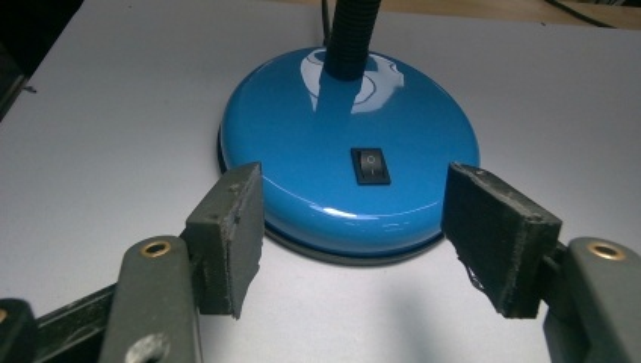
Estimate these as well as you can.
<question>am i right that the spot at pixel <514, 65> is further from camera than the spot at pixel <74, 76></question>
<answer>Yes.</answer>
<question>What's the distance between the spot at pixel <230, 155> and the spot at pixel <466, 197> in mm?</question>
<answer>Roughly 107 mm.</answer>
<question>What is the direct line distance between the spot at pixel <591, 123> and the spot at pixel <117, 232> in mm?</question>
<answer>Roughly 312 mm.</answer>
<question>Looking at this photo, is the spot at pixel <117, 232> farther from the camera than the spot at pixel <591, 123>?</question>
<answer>No.</answer>
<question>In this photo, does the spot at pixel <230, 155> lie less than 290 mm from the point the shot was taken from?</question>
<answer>Yes.</answer>
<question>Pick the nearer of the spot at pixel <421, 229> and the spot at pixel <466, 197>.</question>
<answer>The spot at pixel <466, 197>.</answer>
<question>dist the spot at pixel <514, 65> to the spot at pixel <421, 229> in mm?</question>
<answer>Roughly 211 mm.</answer>
